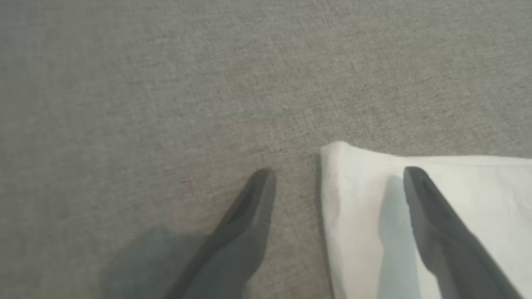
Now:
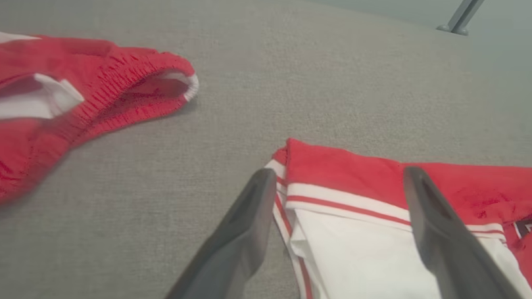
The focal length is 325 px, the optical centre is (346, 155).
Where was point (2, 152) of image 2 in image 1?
out of view
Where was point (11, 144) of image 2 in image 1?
out of view
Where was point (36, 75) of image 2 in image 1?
out of view
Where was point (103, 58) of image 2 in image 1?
out of view
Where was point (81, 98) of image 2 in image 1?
out of view
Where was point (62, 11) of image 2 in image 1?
out of view
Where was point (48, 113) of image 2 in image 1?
out of view
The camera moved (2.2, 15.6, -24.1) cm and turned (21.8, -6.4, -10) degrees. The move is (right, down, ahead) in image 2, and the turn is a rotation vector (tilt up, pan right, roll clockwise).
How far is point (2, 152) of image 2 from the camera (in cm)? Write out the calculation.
In image 1: out of view, so can't triangulate
Depth: about 15.5 cm
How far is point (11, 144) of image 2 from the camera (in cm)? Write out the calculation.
In image 1: out of view, so can't triangulate
Depth: about 15.7 cm
